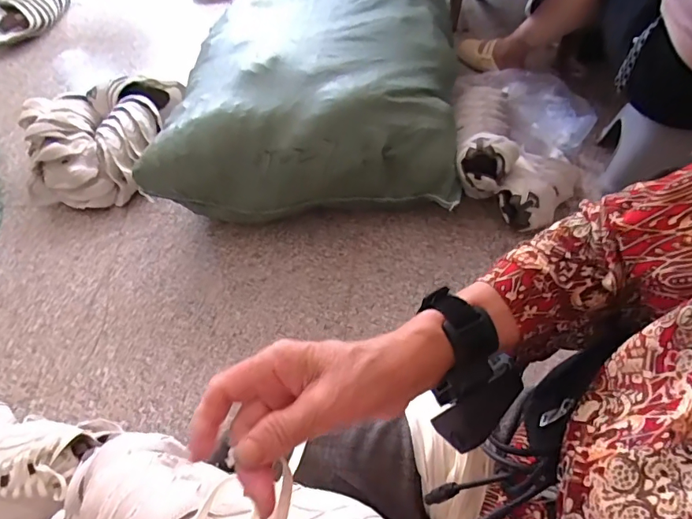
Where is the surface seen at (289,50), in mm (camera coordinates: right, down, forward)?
(-146, -539, 1176)

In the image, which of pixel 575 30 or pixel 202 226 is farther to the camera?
pixel 575 30

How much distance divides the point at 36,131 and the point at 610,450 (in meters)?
1.478

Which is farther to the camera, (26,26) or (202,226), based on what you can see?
(26,26)

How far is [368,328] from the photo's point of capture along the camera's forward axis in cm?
99.4

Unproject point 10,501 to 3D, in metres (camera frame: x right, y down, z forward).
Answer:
(-0.460, 0.332, 0.614)

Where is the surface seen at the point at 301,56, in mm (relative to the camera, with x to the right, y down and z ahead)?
(-113, -512, 1148)

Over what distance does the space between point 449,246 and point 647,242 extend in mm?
829

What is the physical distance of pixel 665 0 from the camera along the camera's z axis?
2.831 ft

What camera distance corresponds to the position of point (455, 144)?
1111 millimetres

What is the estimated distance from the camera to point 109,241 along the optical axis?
1.202 meters

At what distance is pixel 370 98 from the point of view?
3.378 feet

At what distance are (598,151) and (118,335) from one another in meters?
1.323

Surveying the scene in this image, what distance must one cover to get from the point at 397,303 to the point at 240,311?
361mm

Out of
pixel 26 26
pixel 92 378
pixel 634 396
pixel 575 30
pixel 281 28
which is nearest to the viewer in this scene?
pixel 634 396

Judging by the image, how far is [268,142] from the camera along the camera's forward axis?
1.001 metres

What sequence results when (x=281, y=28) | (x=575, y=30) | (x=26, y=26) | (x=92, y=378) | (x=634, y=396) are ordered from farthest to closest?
(x=26, y=26), (x=575, y=30), (x=281, y=28), (x=92, y=378), (x=634, y=396)

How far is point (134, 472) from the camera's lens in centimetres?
36.6

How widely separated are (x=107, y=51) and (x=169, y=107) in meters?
0.580

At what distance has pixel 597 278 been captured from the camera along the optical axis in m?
0.325

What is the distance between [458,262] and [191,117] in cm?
70.3

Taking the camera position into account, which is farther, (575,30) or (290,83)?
(575,30)

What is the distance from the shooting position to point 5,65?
1.784m
